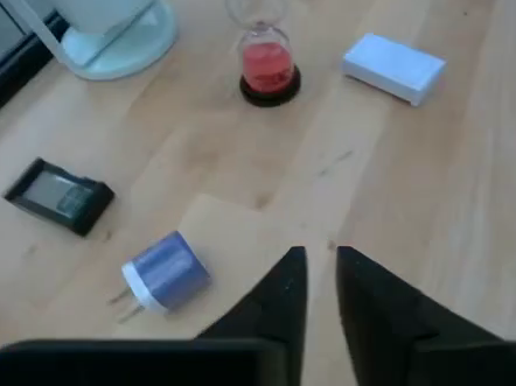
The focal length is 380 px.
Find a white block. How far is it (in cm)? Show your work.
Pixel: (401, 70)
Endpoints: (352, 47), (432, 84)
Size in pixels = √((432 - 352)² + (84 - 47)²) = 88 px
Real size ≈ 6.3 cm
Depth = focal length · real size / size in pixels = 380 · 6.3 / 88 = 27.2 cm
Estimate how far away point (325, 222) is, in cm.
21.9
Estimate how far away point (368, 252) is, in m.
0.21
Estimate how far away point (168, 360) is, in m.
0.04
